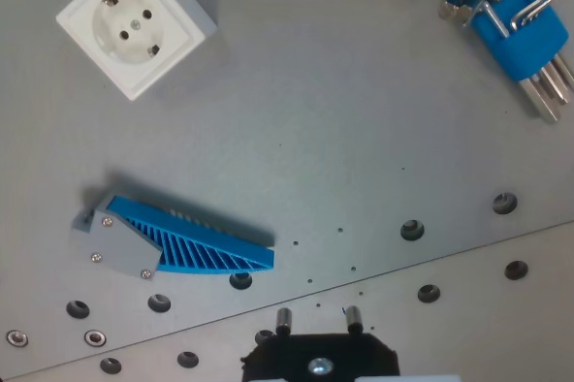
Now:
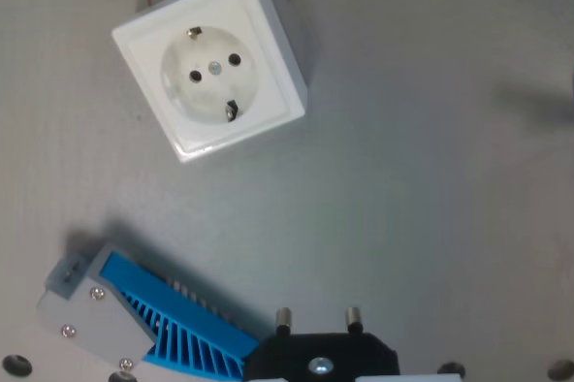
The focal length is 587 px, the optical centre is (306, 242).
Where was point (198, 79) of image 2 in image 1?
[126, 36]
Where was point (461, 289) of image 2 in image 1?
[393, 155]
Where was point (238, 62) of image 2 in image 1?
[150, 16]
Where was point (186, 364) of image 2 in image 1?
[192, 265]
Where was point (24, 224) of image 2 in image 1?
[49, 192]
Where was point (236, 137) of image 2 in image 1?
[163, 68]
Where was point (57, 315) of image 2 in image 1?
[85, 246]
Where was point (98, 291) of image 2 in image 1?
[107, 220]
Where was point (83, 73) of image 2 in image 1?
[56, 63]
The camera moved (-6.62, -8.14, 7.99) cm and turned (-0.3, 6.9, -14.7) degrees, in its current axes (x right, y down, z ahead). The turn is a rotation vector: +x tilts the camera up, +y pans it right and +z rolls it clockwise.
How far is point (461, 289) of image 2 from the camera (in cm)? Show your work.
In image 1: (393, 155)
Lens distortion: small
Without the rotation = (393, 155) rotated by (0.3, -6.9, 14.7) degrees = (342, 169)
Shift in y = 169 - 289 = -120 px
Pixels from centre = 169 - 242 = -73 px
Depth = (focal length * move down - pixels from centre * move ahead) / shift = (587 * (-8.14) - (-73) * 7.99) / (-120) = (-4778.18 - (-583.27)) / (-120) = -4194.91 / (-120) = 35.0 cm
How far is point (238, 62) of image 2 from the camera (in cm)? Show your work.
In image 1: (150, 16)
Lens distortion: small
Without the rotation = (150, 16) rotated by (0.3, -6.9, 14.7) degrees = (138, -38)
Shift in x = 138 - 238 = -100 px
Pixels from centre = 138 - 306 = -168 px
Depth = (focal length * move right - pixels from centre * move ahead) / shift = (587 * (-6.62) - (-168) * 7.99) / (-100) = (-3885.94 - (-1342.32)) / (-100) = -2543.62 / (-100) = 25.4 cm
